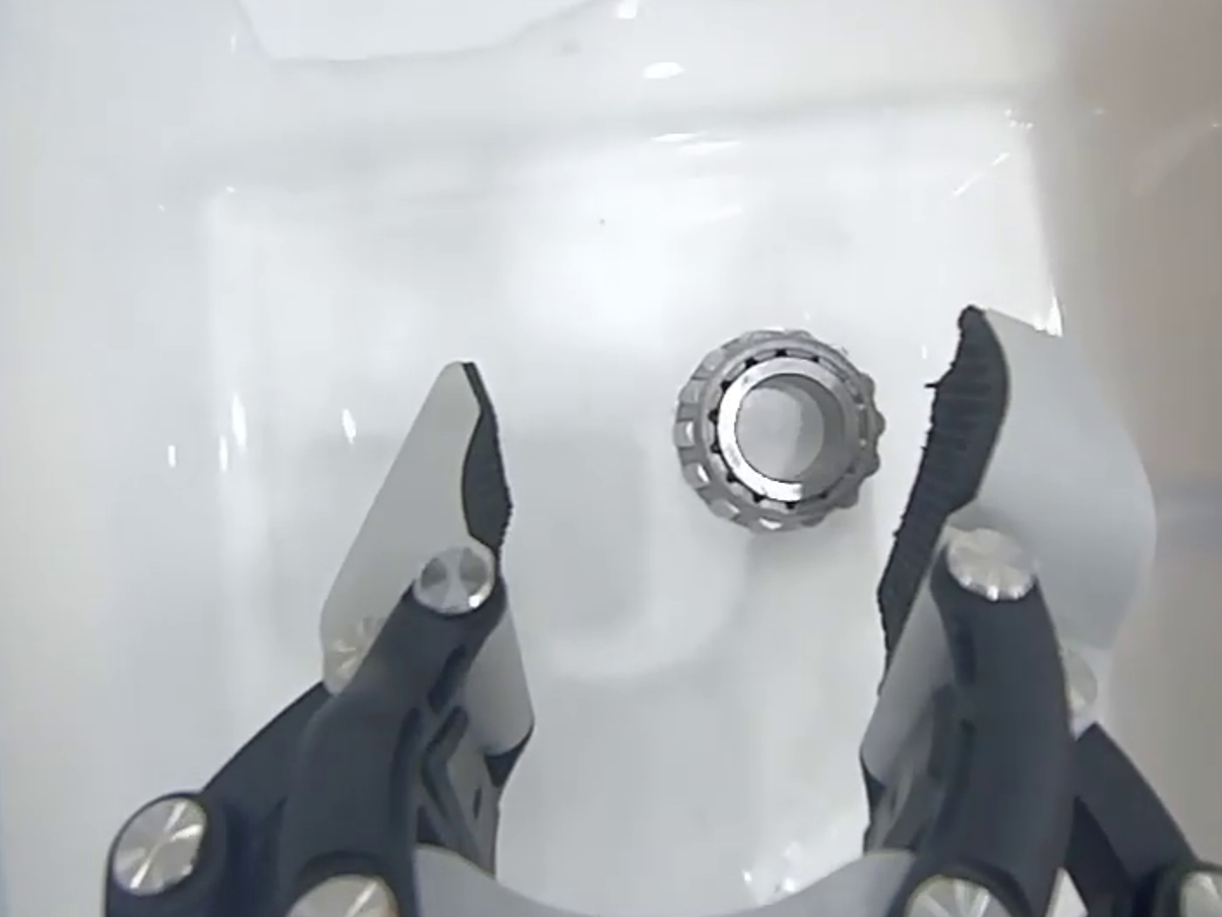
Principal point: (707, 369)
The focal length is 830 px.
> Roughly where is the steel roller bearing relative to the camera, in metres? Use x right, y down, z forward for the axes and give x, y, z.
0.015, 0.012, 0.163
